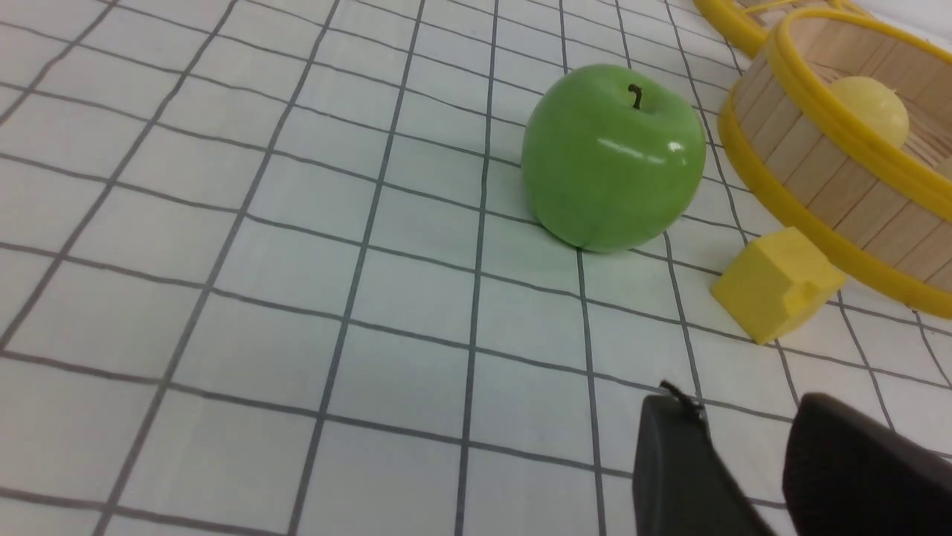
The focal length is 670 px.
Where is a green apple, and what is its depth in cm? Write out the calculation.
Pixel: (613, 144)
Edge pixels: (563, 239), (655, 82)
Size in the image = sqrt((655 - 563)^2 + (239 - 82)^2) = 182 px
Physical size: about 7.7 cm
Depth = focal length * physical size / size in the image = 670 * 7.7 / 182 = 28.3 cm
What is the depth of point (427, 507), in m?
0.204
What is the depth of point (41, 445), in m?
0.183
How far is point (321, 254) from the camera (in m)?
0.259
